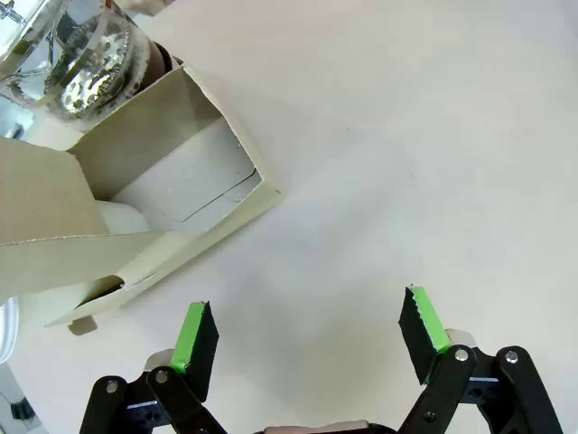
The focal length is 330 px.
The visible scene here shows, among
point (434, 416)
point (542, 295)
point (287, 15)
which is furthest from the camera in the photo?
point (287, 15)

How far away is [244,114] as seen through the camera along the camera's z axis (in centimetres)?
25.4

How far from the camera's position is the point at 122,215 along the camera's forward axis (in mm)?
235

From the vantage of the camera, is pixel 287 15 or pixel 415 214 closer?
pixel 415 214

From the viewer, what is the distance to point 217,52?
26.1 centimetres

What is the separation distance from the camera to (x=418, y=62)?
23.6cm

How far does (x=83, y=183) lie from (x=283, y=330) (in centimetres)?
17.5

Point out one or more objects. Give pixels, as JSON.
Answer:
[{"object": "glass press pot", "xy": [73, 63]}]

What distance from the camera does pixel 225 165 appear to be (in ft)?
0.83

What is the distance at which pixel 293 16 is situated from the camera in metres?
0.25

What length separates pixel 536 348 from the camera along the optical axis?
0.21 m

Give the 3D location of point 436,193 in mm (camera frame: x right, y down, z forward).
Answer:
(111, -22, 230)

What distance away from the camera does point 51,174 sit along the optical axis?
0.14m

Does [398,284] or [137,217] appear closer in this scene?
[398,284]

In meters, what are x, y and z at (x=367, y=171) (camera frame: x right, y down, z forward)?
(0.058, -0.038, 0.238)

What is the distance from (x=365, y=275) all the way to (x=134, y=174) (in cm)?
20.3

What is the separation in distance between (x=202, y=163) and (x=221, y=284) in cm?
9.8

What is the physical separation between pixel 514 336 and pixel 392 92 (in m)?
0.22
